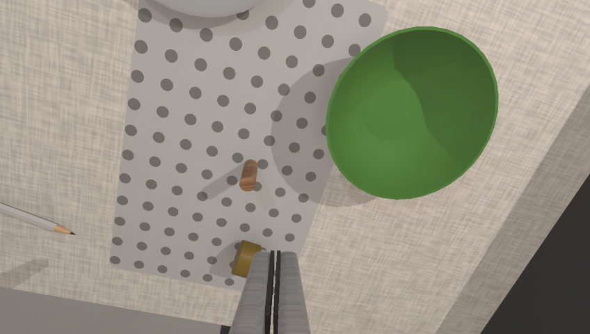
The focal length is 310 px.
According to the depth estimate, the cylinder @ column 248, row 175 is thirty-five centimetres from the camera.
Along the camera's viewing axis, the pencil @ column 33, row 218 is forty centimetres out.
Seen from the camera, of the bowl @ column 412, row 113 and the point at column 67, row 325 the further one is the point at column 67, row 325.
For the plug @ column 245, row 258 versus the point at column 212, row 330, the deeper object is the point at column 212, row 330.
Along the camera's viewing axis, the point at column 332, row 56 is thirty-five centimetres out.
